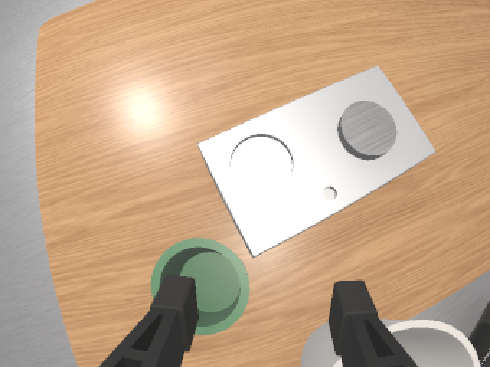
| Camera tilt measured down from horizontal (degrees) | 76 |
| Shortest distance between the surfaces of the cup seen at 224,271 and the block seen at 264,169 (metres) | 0.006 |
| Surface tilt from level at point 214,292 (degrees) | 0 |
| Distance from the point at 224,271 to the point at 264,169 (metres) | 0.066 |
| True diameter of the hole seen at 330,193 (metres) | 0.008 |
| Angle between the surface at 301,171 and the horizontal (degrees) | 0 |
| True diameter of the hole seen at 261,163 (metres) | 0.033 |
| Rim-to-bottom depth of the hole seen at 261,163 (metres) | 0.004 |
